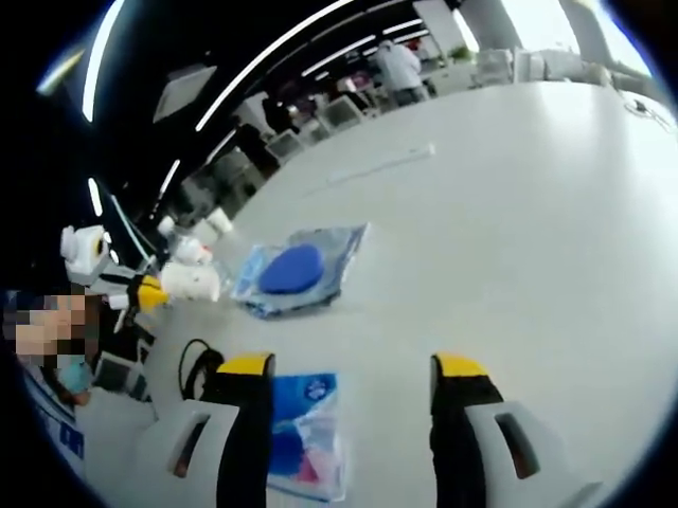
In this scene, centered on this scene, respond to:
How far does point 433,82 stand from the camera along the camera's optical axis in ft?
6.516

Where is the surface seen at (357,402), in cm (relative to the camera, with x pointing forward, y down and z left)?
(13.5, 10.3, -0.6)

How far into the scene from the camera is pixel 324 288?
21.5 centimetres

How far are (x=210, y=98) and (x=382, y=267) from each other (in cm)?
479.0

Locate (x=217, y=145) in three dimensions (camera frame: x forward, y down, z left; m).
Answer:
(3.634, -2.336, 2.728)

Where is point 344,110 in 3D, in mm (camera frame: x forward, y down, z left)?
(2005, -1563, 48)

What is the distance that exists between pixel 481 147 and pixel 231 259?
550 millimetres

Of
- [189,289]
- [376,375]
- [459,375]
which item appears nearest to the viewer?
[459,375]

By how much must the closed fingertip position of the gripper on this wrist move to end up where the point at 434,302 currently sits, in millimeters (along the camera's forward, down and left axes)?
(35, -21, -55)

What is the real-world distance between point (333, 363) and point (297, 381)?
34 mm

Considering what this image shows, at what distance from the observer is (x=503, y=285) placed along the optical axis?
0.138m

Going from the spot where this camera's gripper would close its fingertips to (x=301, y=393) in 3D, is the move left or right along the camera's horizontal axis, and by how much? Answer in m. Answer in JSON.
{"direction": "left", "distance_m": 0.049}

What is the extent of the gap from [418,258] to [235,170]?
15.375 feet

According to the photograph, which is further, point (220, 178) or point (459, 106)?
point (220, 178)

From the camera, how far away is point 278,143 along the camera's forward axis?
8.194 feet

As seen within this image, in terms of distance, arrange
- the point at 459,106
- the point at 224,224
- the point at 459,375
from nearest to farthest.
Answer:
the point at 459,375
the point at 459,106
the point at 224,224

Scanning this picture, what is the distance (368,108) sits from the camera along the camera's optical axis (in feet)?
6.804

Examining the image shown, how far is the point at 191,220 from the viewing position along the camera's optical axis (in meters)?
3.894

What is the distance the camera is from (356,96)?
1.956 m

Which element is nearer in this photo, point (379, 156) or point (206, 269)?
point (206, 269)

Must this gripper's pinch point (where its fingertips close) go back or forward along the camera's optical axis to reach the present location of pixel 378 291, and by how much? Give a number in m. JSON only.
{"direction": "forward", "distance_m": 0.071}

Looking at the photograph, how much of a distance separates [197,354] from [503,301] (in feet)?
1.346

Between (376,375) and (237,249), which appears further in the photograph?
(237,249)

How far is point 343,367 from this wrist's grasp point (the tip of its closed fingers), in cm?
4.9

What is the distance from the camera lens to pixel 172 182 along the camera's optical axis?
3.469m

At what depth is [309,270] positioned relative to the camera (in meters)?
0.255

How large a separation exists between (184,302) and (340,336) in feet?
1.794
